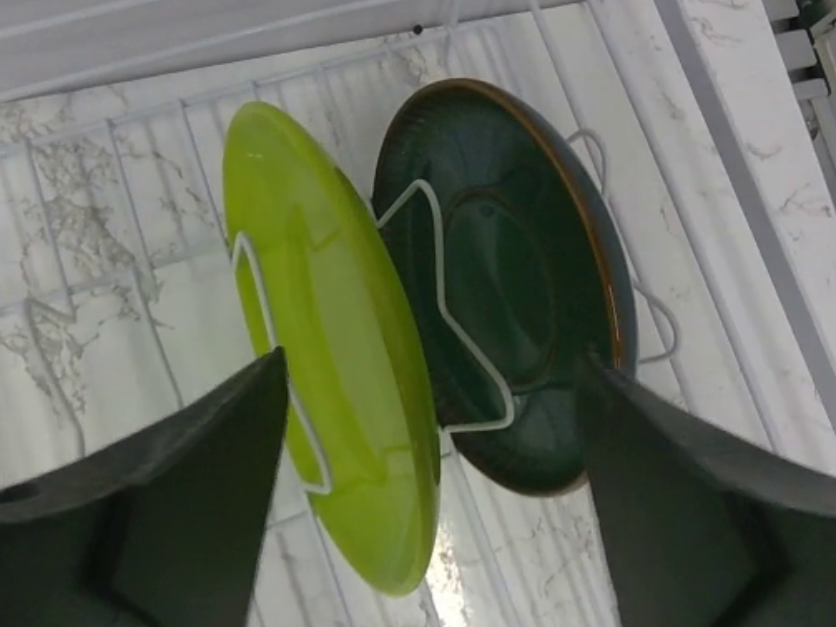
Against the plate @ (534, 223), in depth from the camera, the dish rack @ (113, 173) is farther.
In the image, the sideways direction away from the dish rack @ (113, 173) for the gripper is right.
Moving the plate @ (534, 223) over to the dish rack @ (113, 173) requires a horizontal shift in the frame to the left.
